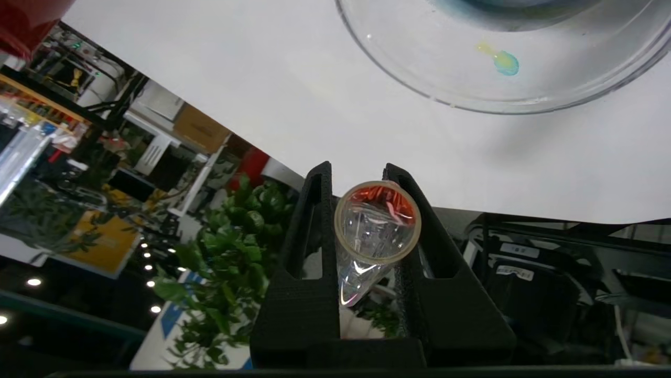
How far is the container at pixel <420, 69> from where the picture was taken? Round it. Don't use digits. thirteen centimetres
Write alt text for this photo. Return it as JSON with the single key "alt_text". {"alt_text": "Tilted view of a black gripper holding a clear round-rimmed object near a white table, with green plants and a cluttered room in the background"}
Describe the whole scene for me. A black gripper holds a clear, round-rimmed object beside a white table, with a clear glass dish and part of a red object on the tabletop. The view is tilted, and behind the table there are green plants, shelves of equipment and small bright lights.
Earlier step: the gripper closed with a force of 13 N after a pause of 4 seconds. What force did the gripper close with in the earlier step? 13 N
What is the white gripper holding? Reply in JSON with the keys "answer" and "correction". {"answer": "a clear, round-rimmed object with something red inside", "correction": "the gripper is black, not white"}
